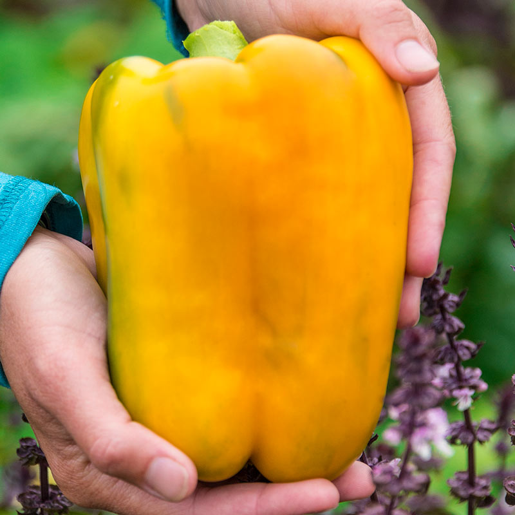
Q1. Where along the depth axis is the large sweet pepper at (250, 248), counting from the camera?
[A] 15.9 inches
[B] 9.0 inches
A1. [A]

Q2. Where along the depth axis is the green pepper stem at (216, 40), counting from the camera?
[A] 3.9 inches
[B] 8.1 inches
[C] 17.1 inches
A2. [C]

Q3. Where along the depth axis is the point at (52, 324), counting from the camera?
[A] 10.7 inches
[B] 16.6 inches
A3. [B]

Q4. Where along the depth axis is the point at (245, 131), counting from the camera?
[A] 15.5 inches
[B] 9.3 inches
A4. [A]

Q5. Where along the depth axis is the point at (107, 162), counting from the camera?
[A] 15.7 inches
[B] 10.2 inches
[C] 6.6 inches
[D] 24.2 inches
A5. [A]

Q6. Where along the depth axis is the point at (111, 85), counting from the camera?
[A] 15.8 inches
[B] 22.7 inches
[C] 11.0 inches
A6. [A]

